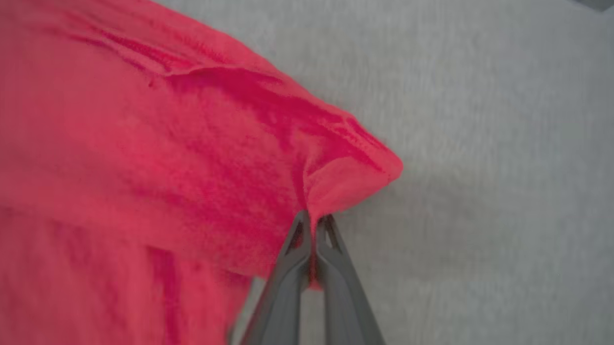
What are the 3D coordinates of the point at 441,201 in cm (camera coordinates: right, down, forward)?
(8.9, 1.9, 16.2)

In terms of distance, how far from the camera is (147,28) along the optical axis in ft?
0.541

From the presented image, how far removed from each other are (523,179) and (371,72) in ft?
0.441

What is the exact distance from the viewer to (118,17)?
0.162m

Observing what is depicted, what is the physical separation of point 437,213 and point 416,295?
0.054 meters

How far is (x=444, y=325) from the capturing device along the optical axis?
0.493 ft

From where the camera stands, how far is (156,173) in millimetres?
152

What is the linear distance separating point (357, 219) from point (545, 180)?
0.486 feet

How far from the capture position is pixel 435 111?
0.173 m

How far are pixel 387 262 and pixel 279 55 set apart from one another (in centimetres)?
15.5

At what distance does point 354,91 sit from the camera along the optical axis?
16.9 centimetres

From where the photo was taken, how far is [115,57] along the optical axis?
167 millimetres

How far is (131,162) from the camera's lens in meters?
0.153

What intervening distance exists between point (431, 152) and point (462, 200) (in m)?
0.038

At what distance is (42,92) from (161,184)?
105 mm

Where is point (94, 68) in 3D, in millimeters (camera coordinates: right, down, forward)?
(-148, -73, 165)

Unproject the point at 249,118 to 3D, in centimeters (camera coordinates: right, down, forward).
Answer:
(-3.6, -3.4, 15.4)

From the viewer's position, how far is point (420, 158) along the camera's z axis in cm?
16.5
